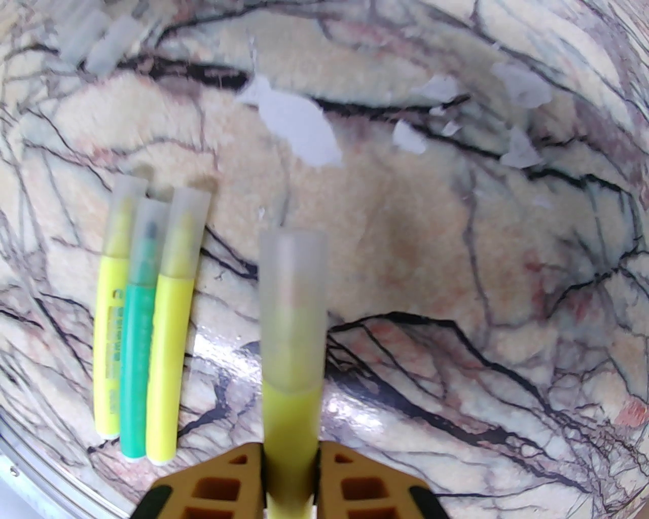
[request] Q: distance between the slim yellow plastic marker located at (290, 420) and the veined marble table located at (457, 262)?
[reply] Approx. 3.7 inches.
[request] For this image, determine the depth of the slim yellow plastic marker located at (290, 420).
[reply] Approx. 2.8 inches.
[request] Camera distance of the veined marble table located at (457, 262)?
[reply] Approx. 5.0 inches.
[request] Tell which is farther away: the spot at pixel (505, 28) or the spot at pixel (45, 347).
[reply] The spot at pixel (45, 347).
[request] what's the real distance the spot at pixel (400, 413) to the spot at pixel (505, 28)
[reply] Approx. 7.8 inches.
